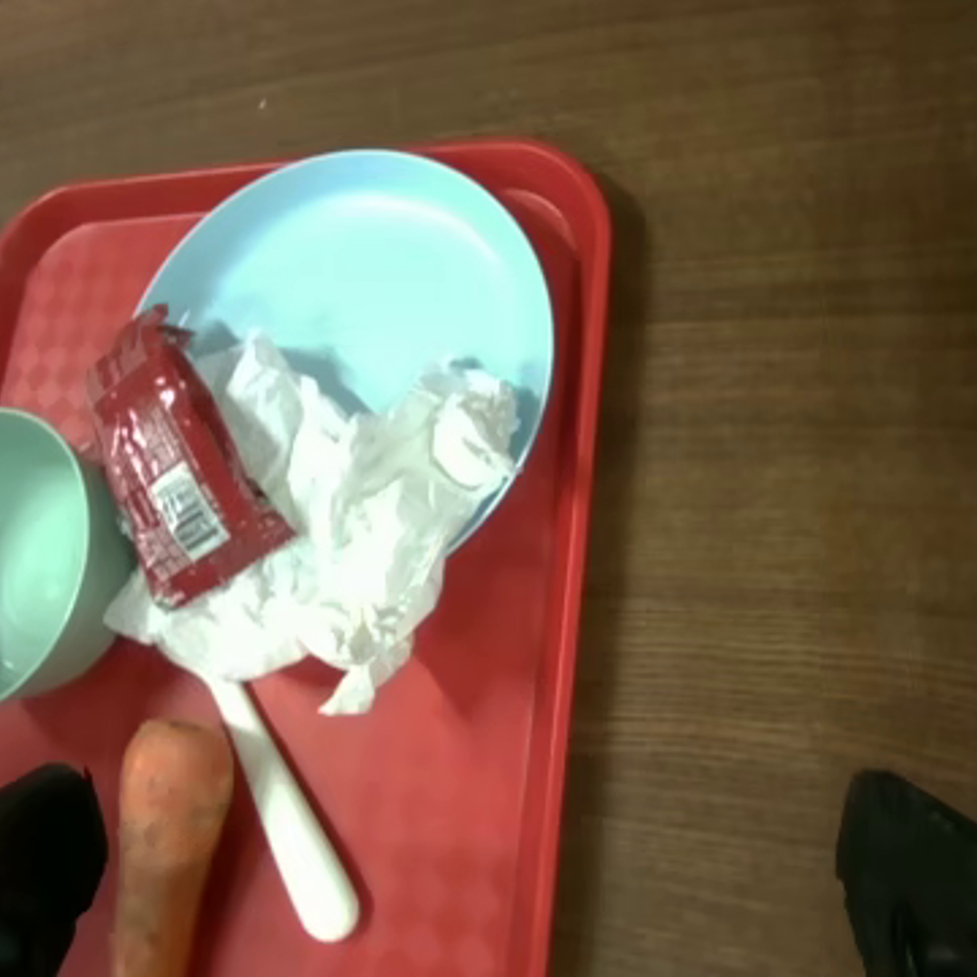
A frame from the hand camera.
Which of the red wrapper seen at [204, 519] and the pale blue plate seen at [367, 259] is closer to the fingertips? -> red wrapper
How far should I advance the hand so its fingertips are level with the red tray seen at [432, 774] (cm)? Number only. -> 16
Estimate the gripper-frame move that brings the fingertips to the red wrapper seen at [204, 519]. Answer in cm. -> left 9, down 7, forward 21
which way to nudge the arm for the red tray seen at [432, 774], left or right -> left
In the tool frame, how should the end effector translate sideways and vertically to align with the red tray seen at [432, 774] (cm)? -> left 1, down 14
